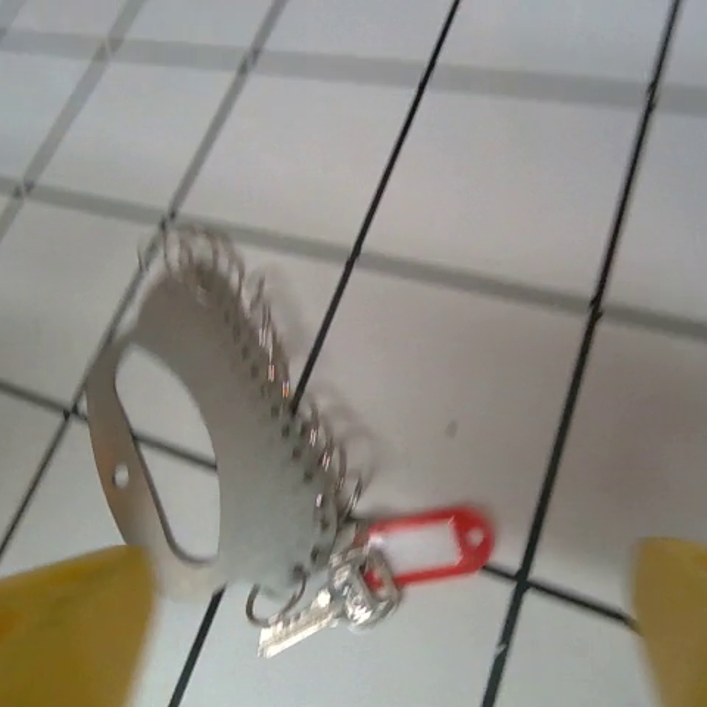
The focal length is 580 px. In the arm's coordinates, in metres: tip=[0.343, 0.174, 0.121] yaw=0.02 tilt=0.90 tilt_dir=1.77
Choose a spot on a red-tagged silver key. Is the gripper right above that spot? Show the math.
Red-tagged silver key: at (305, 626)
Going straight down, the gripper lands at: (463, 596)
Offset right in the image ~ -0.055 m
Offset up in the image ~ -0.008 m
Image right, in the arm's axes = (cos(yaw), sin(yaw)) = (cos(0.02), sin(0.02)) = (1.000, 0.020)
Image up, in the arm's axes = (-sin(yaw), cos(yaw)) = (-0.020, 1.000)
Move = offset right * image right + offset up * image up = -0.055 * (1.000, 0.020) + (-0.008) * (-0.020, 1.000) = (-0.055, -0.009) m
Goal = tip + move = (0.343, 0.174) + (-0.055, -0.009) = (0.288, 0.165) m
Length of the move = sqrt((-0.055)**2 + (-0.009)**2) = 0.056 m
Lined up (within 0.02 m)? 0.056 >= 0.02, so no
